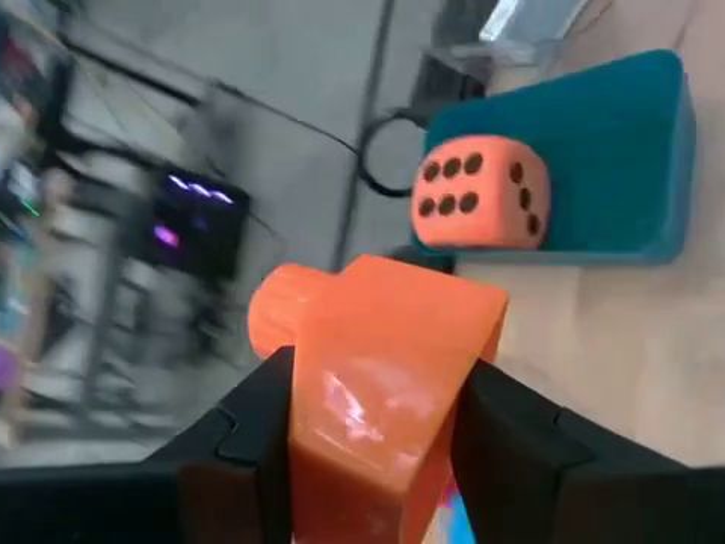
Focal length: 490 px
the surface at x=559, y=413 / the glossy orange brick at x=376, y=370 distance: 0.1 feet
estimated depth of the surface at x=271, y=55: 8.9 feet
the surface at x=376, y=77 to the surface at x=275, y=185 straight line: 2.4 feet
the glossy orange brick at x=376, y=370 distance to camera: 0.3 feet
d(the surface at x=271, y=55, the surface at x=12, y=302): 6.2 feet
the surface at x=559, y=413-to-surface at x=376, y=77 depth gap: 6.3 feet
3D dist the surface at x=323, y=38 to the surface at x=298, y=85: 0.8 feet
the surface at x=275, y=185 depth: 7.8 feet
